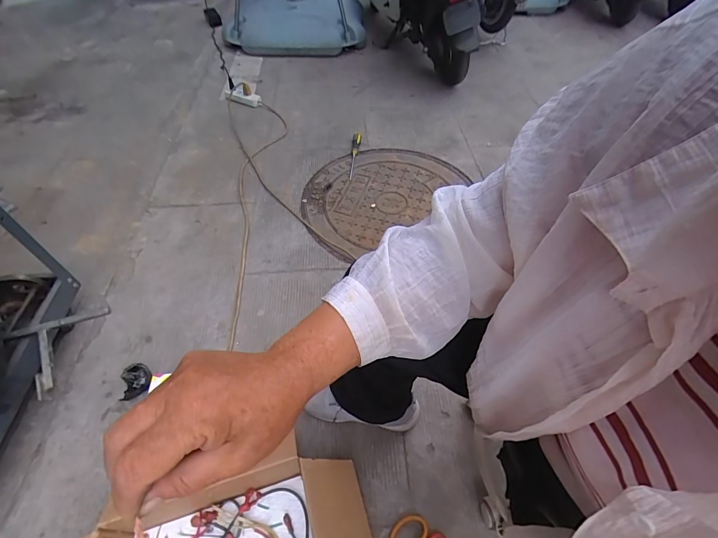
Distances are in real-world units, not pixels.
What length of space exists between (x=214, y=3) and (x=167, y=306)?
82.98 inches

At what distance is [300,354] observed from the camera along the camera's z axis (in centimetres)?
26.5

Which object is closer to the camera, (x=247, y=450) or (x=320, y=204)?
(x=247, y=450)

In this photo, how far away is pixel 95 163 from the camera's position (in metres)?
1.328

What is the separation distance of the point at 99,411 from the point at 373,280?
0.804 metres

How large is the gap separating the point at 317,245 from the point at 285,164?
434 millimetres

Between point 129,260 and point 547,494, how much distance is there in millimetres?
1125

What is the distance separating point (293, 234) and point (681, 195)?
994 millimetres

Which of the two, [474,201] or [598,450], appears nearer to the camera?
[598,450]

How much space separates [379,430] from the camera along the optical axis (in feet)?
2.442

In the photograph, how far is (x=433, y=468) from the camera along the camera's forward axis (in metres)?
0.704

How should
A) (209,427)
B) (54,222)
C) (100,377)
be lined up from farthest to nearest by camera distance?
1. (54,222)
2. (100,377)
3. (209,427)

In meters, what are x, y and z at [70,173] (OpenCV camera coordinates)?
(-1.000, -0.332, 1.234)

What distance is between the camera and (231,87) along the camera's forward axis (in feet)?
5.123

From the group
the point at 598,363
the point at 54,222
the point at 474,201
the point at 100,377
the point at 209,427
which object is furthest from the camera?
the point at 54,222

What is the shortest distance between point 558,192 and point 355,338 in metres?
0.182

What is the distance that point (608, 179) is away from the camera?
8.23 inches

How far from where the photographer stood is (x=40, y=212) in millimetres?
1165

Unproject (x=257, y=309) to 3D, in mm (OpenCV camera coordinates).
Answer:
(-264, 107, 927)

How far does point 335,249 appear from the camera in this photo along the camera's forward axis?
1069mm

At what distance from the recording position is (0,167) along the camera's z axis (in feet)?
4.562

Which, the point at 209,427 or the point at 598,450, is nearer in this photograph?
the point at 209,427

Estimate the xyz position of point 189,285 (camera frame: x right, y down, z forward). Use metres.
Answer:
(-0.469, 0.045, 0.986)
